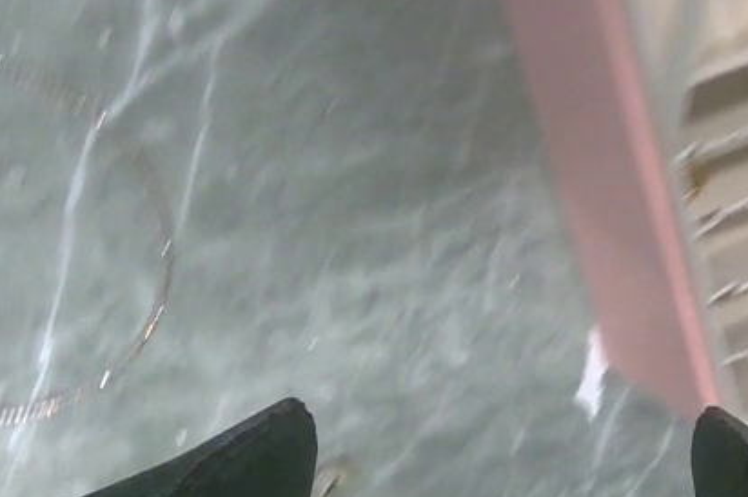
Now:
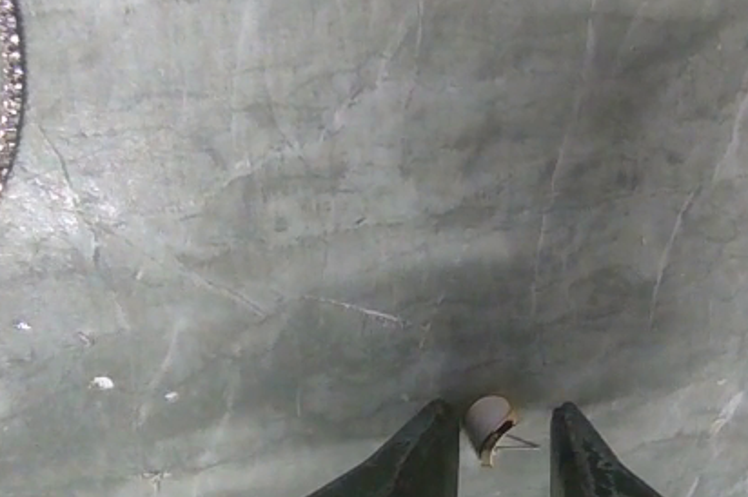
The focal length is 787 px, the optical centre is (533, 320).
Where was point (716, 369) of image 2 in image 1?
[505, 415]
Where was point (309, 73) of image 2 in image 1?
[293, 275]
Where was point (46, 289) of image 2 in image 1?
[160, 385]
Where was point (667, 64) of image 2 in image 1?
[452, 261]
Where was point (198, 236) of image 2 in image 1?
[237, 354]
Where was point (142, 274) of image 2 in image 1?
[208, 375]
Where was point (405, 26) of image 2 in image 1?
[335, 252]
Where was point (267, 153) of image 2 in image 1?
[272, 311]
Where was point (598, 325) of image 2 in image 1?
[438, 392]
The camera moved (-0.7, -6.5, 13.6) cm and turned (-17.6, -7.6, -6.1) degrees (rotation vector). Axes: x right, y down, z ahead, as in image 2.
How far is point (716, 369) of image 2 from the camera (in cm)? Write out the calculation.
In image 1: (505, 415)
Lens distortion: small
With the camera's turn undone = (505, 415) rotated by (17.6, 7.6, 6.1) degrees = (614, 173)
Parallax in y = 173 − 369 = -196 px
Pixels from centre = 173 − 320 = -147 px
Depth = (focal length × move down − pixels from centre × move ahead) / parallax = (787 × (-6.5) − (-147) × 13.6) / (-196) = (-5115.5 − (-1999.2)) / (-196) = -3116.3 / (-196) = 15.9 cm
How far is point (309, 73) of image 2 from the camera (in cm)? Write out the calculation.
In image 1: (293, 275)
Lens distortion: small
With the camera's turn undone = (293, 275) rotated by (17.6, 7.6, 6.1) degrees = (411, 4)
Parallax in x = 411 − 309 = 102 px
Pixels from centre = 411 − 533 = -122 px
Depth = (focal length × move right − pixels from centre × move ahead) / parallax = (787 × (-0.7) − (-122) × 13.6) / 102 = (-550.9 − (-1659.2)) / 102 = 1108.3 / 102 = 10.9 cm
